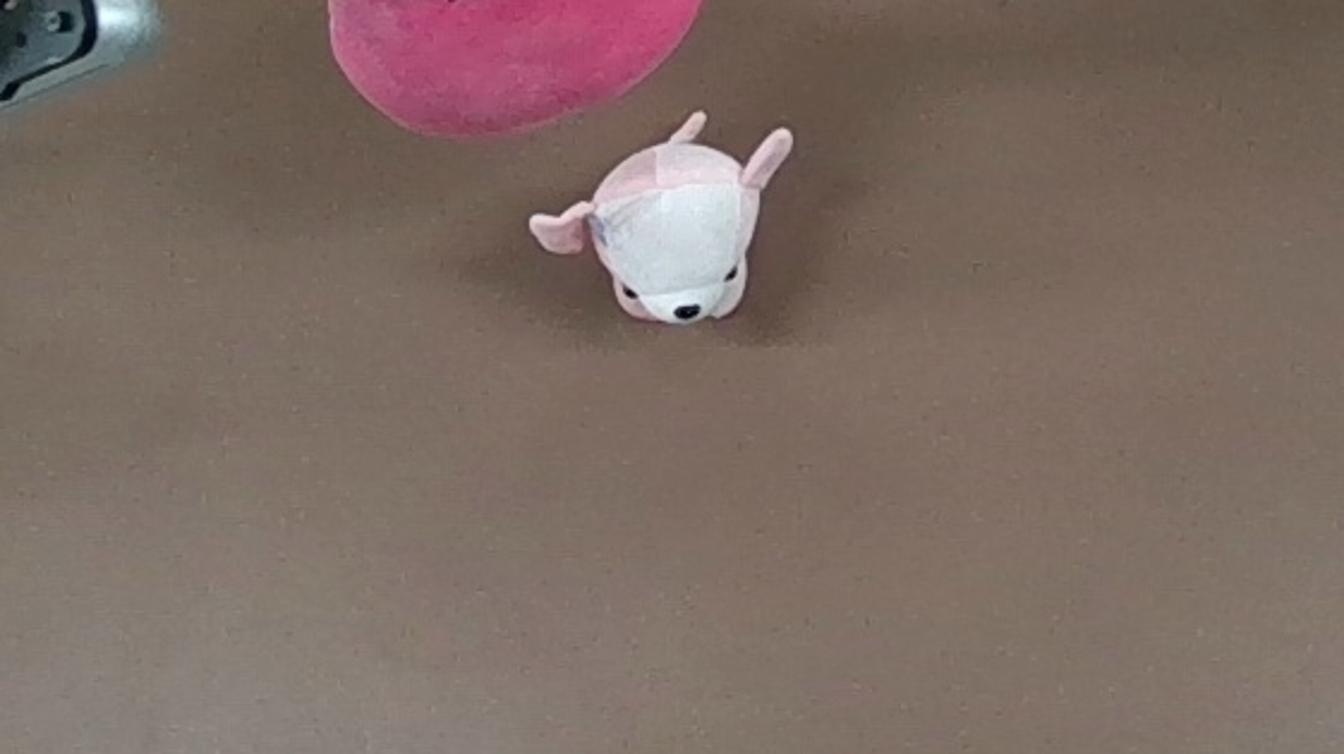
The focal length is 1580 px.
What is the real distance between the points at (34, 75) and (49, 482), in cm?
63.6
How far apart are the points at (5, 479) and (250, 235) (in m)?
0.23
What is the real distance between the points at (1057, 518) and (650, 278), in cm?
32.6
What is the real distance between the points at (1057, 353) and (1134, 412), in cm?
6.6
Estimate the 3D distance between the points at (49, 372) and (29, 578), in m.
0.14
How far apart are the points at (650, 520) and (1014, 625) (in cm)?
25.1
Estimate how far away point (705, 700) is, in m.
1.02
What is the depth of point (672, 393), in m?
1.09
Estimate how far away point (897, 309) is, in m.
1.11
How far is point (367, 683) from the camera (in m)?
1.03
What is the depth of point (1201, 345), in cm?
109.9
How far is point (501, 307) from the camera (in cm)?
112.0
